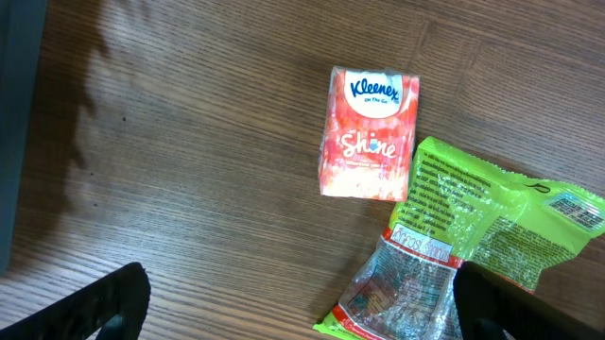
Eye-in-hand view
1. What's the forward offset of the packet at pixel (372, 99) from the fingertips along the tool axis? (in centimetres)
10.0
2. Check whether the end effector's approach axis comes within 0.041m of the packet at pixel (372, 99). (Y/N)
N.
